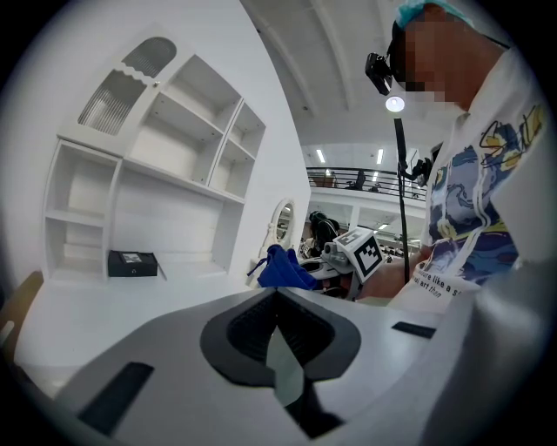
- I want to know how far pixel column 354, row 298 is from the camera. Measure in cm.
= 18.4
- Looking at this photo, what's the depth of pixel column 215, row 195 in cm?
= 76.4
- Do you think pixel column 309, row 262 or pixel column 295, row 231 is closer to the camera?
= pixel column 309, row 262
